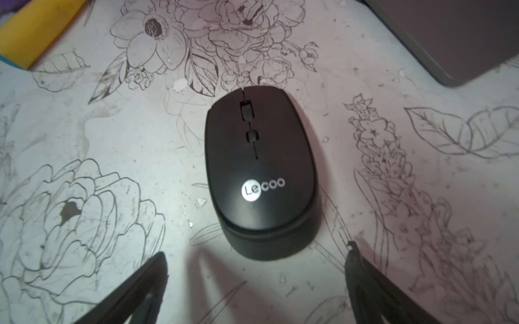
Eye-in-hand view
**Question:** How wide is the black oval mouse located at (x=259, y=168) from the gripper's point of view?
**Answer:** 5.4 cm wide.

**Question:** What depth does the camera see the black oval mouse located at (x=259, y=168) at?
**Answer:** The black oval mouse located at (x=259, y=168) sits about 9.0 cm away.

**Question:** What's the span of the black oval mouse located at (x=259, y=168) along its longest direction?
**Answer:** I make the black oval mouse located at (x=259, y=168) about 9.5 cm.

